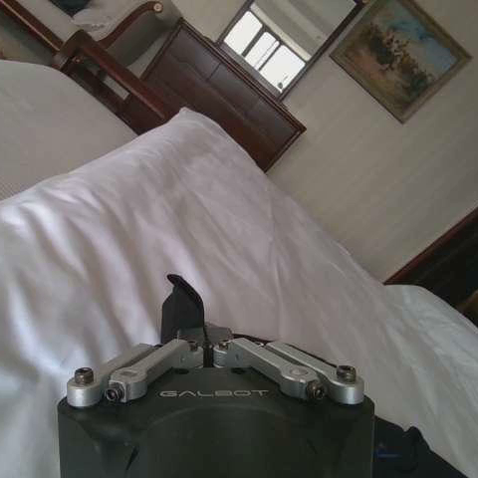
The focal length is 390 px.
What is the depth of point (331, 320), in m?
0.657
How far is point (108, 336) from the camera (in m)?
0.277
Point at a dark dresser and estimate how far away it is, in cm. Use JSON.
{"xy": [193, 75], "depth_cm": 275.1}
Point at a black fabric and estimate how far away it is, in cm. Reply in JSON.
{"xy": [403, 455], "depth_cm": 44.8}
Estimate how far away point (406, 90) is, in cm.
299.9
